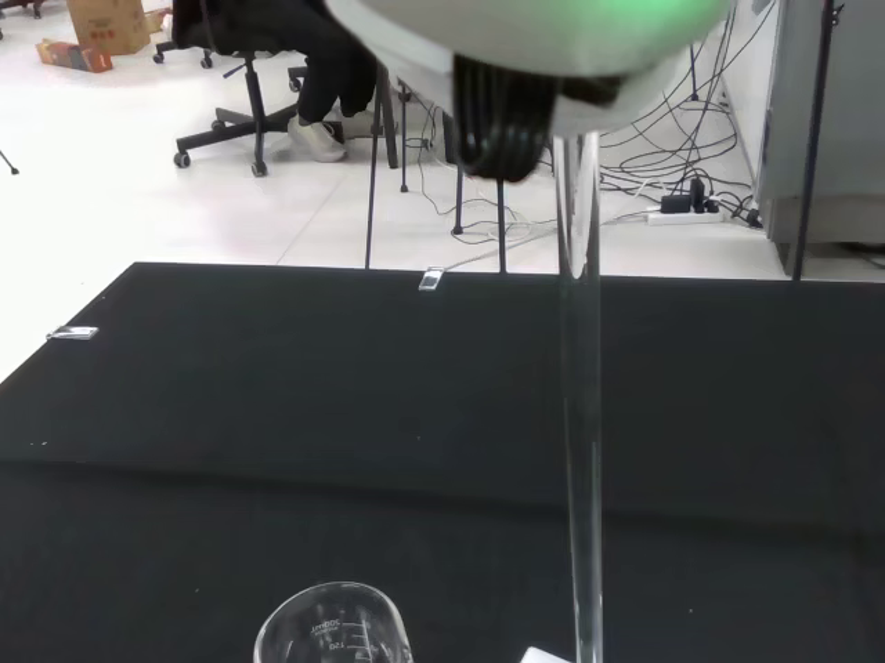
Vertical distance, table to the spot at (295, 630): 84 millimetres.
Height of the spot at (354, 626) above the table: 76 millimetres.
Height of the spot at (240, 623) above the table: 0 millimetres.
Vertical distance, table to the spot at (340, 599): 94 millimetres.
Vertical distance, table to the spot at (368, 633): 73 millimetres.
